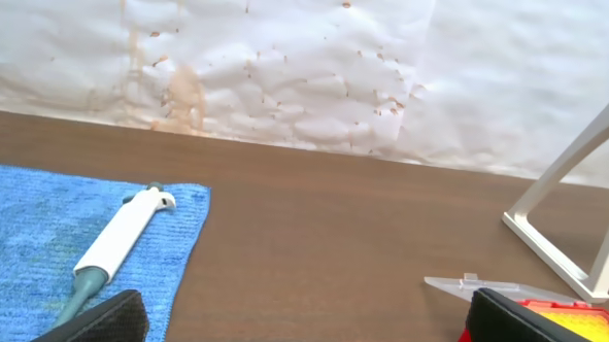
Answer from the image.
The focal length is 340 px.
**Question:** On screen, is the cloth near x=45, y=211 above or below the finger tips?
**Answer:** above

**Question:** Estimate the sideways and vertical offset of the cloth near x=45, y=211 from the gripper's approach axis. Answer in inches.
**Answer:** 11.3 inches to the left / 4.3 inches down

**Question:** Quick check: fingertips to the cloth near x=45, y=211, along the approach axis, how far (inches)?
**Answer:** 8.6 inches

